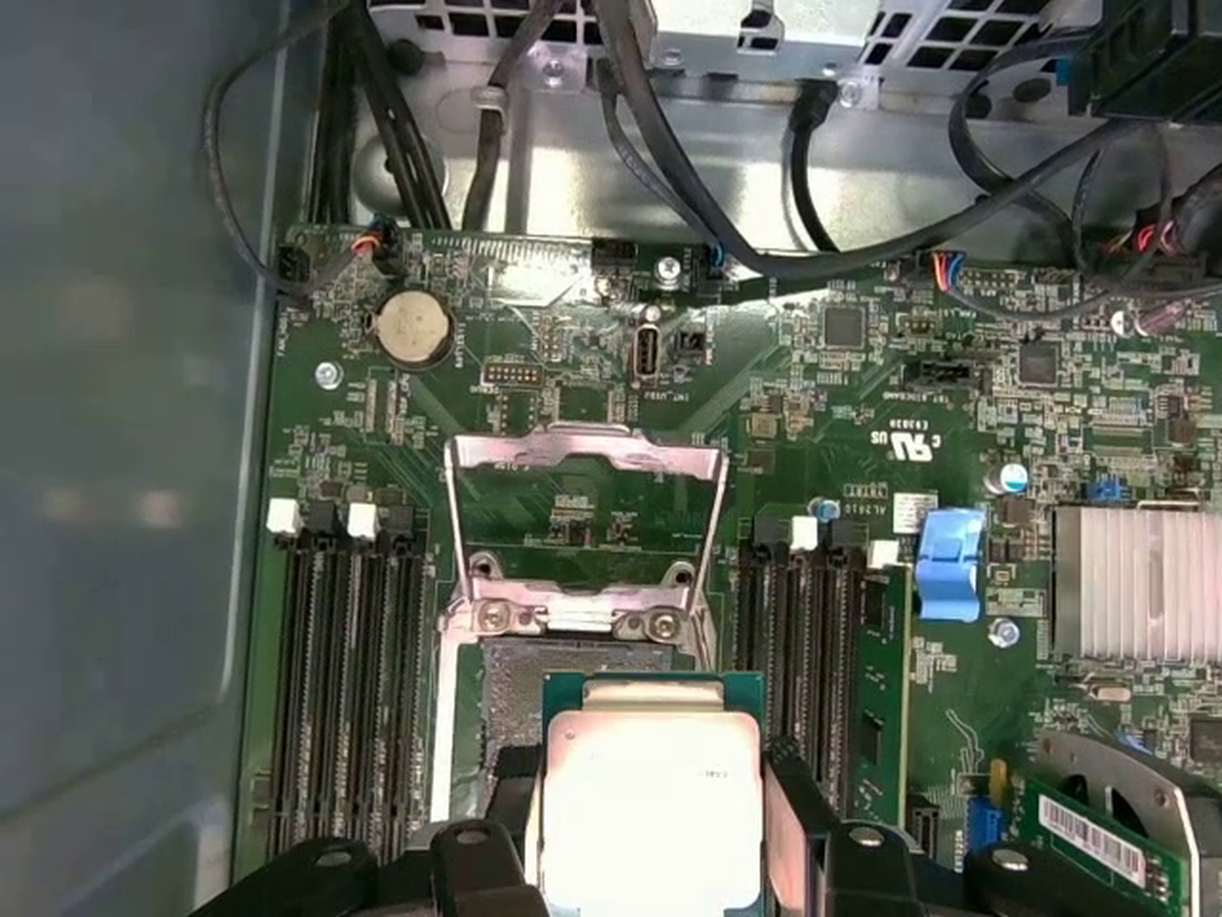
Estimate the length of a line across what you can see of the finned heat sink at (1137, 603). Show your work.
Real span ≈ 4.1 cm
Edge pixels: (1137, 509), (1137, 660)
Apparent span = 660 - 509 = 151 px
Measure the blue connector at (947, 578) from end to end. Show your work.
Real span ≈ 3.1 cm
Edge pixels: (946, 619), (951, 508)
Apparent span = sqrt((951 - 946)^2 + (619 - 508)^2) = 111 px
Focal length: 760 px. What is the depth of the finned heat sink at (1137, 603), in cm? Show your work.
Depth = focal length * real span / apparent span = 760 * 4.1 / 151 = 20.6 cm
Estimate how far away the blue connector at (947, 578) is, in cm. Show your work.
Depth = focal length * real span / apparent span = 760 * 3.1 / 111 = 21.2 cm
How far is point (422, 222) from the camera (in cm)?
22.6
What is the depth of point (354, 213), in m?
0.23
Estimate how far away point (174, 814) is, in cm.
17.9
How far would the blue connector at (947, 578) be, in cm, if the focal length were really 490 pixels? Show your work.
Depth = focal length * real span / apparent span = 490 * 3.1 / 111 = 13.7 cm
